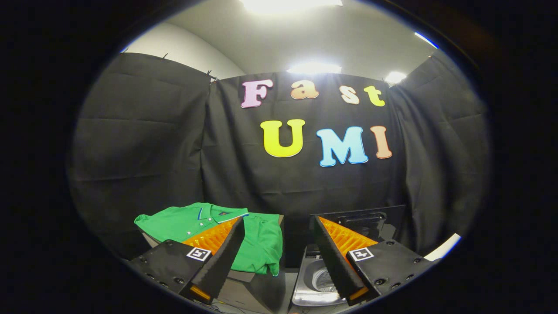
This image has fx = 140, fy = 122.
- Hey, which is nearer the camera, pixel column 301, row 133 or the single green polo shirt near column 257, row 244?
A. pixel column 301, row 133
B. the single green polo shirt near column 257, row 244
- B.
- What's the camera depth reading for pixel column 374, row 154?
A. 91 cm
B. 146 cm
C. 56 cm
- A.
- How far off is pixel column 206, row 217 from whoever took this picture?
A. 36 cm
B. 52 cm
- A.
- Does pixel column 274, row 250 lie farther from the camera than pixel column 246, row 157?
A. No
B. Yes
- A.
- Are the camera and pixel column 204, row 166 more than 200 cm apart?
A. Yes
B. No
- B.
